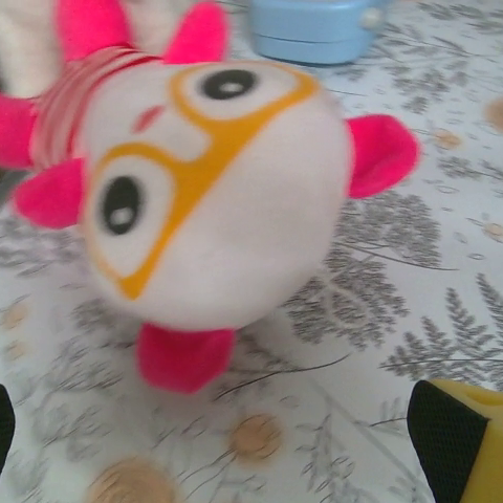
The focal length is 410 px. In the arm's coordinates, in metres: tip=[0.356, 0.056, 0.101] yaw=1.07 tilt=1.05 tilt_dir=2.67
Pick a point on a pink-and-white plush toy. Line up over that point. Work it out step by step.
Pink-and-white plush toy: pixel (209, 199)
Spot straight below the gripper: (219, 456)
Error right in the image ≈ 0.000 m
Error up in the image ≈ 0.063 m
Image right, in the arm's axes = (cos(yaw), sin(yaw)) = (cos(1.07), sin(1.07)) = (0.480, 0.877)
Image up, in the arm's axes = (-sin(yaw), cos(yaw)) = (-0.877, 0.480)
Move = error right * image right + error up * image up = 0.000 * (0.480, 0.877) + 0.063 * (-0.877, 0.480) = (-0.055, 0.030) m
Target = tip + move = (0.356, 0.056) + (-0.055, 0.030) = (0.301, 0.086) m
Length of the move = sqrt((-0.055)^2 + 0.030^2) = 0.063 m
Lined up already (within 0.02 m)? 0.063 >= 0.02, so no
